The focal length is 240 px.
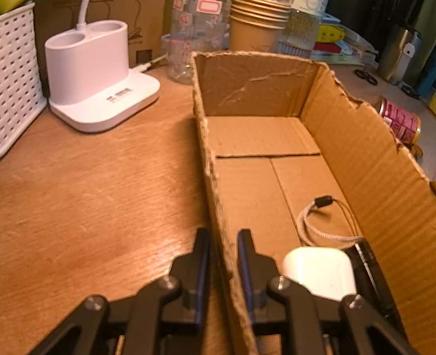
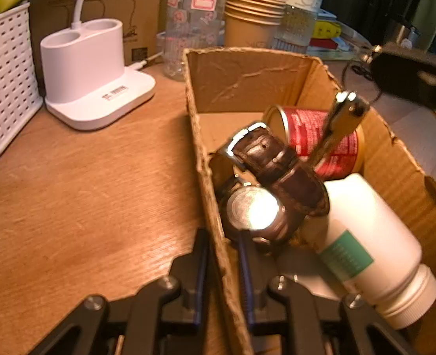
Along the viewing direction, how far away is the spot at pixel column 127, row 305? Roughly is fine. About 7 centimeters.
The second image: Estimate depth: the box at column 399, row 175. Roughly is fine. About 12 centimeters.
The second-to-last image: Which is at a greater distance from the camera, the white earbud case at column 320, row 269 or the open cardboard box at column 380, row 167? The open cardboard box.
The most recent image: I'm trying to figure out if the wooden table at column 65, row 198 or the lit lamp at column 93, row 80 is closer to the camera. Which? The wooden table.
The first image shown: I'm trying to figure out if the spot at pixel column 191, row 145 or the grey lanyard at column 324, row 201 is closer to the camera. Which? The grey lanyard at column 324, row 201.
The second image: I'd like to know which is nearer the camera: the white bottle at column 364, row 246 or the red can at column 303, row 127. The white bottle.
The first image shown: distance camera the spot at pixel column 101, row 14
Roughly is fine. About 20 centimeters.
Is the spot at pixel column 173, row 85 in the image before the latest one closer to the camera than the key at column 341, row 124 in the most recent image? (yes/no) No.
